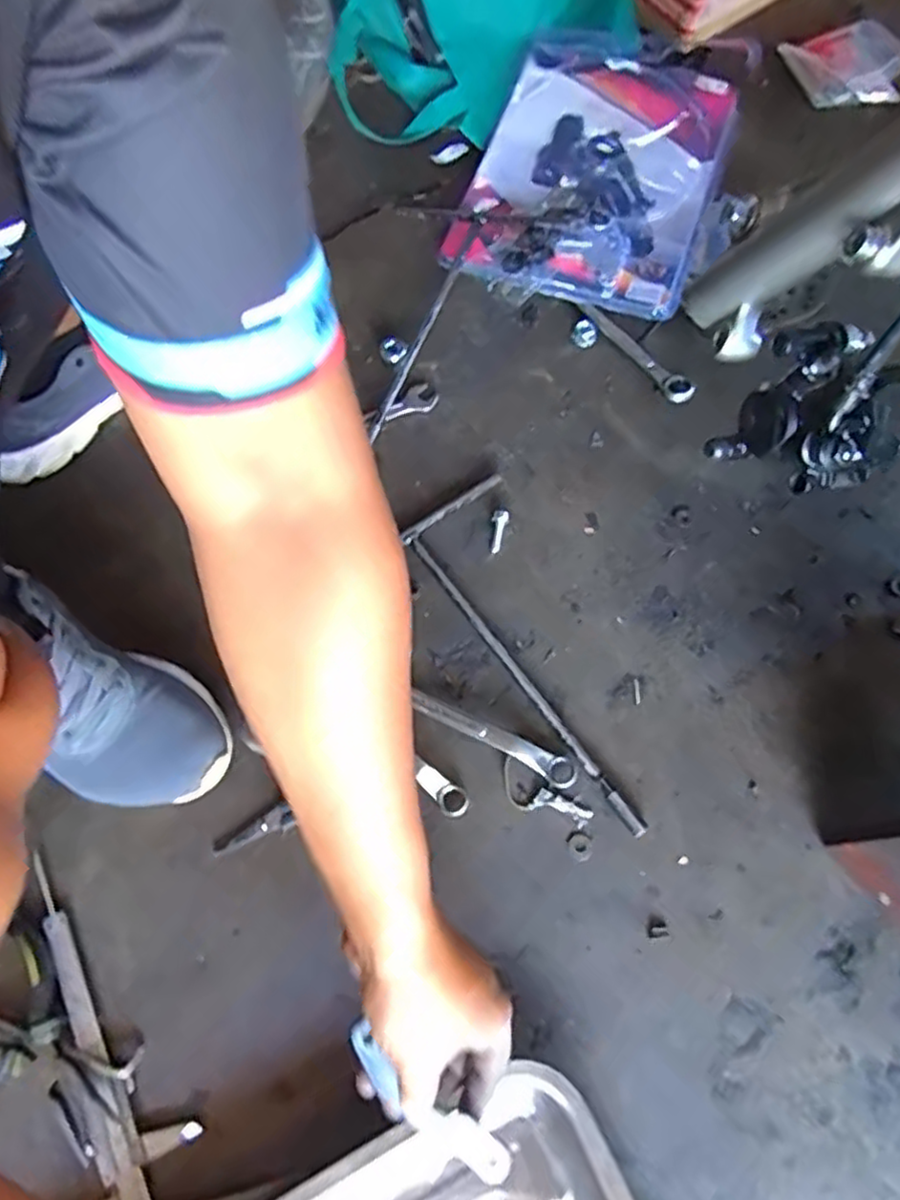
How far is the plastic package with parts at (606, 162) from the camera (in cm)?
77.1
